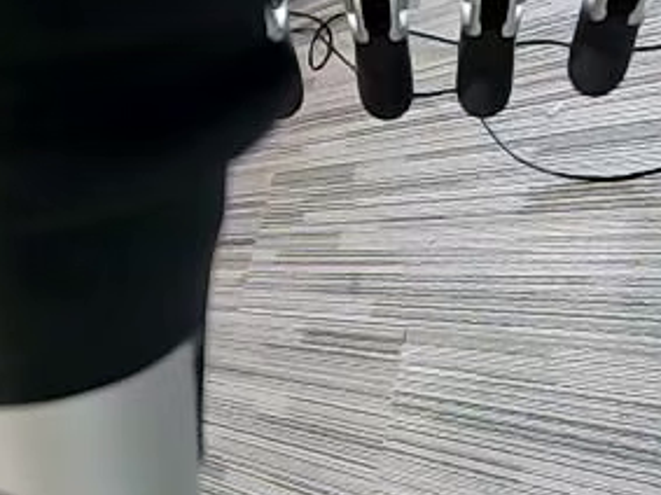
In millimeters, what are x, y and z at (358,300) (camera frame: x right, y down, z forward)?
(37, 69, 940)

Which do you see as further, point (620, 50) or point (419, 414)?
point (419, 414)

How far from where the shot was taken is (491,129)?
0.870 metres

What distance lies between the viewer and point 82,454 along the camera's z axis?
6.4 centimetres

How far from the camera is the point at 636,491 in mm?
631

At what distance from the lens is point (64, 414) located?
0.199 ft

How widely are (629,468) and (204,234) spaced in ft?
2.203

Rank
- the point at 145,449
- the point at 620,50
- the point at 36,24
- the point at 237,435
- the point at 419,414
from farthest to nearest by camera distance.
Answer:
the point at 237,435, the point at 419,414, the point at 620,50, the point at 145,449, the point at 36,24

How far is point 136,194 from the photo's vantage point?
0.055 metres

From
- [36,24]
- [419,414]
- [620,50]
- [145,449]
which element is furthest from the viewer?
[419,414]

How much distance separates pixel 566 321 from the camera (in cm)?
72.9

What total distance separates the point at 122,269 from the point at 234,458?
1011 millimetres

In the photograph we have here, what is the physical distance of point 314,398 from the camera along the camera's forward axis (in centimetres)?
94.4

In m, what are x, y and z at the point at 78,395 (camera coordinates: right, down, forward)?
(-0.021, 0.012, 0.060)

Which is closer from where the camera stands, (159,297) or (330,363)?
(159,297)

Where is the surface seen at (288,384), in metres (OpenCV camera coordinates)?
(-0.056, 0.187, 0.984)

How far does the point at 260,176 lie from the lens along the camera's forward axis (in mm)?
1175

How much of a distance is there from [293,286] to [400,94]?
0.877 metres

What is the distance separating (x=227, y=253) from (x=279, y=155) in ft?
0.587

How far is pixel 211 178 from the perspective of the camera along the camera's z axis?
2.42 inches

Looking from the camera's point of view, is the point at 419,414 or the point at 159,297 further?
the point at 419,414

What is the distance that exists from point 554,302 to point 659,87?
0.243 metres

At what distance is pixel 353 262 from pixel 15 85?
92.2cm
